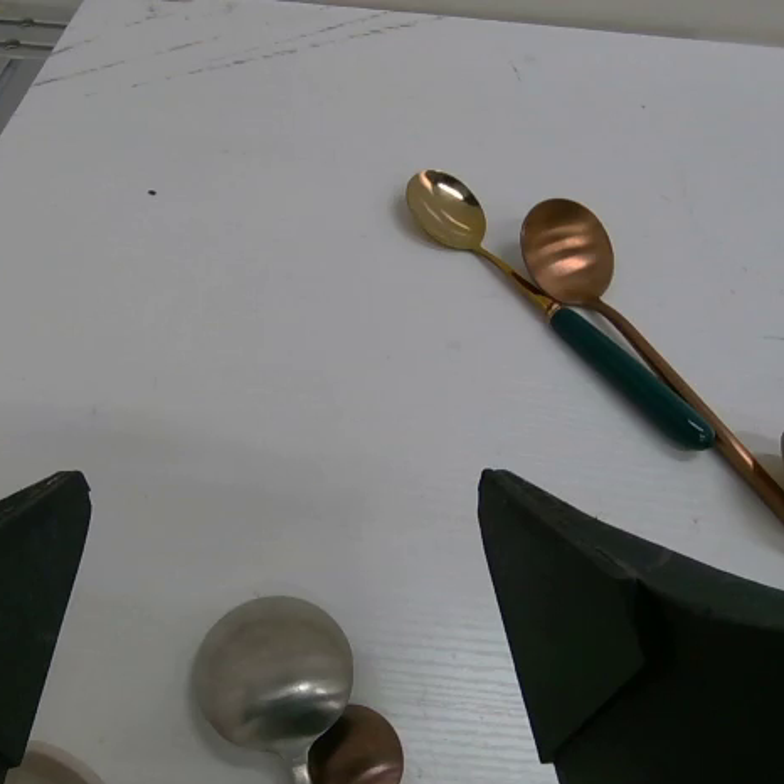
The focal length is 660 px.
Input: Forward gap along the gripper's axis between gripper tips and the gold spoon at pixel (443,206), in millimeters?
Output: 191 millimeters
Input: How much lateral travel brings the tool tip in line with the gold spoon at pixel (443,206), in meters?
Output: Right 0.073 meters
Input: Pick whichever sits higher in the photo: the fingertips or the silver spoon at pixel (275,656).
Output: The fingertips
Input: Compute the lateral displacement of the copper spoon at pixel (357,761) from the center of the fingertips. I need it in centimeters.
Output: Right 2.1 centimeters
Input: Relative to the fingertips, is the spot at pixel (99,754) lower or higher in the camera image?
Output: Lower
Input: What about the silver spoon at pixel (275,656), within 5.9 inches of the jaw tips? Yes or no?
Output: Yes
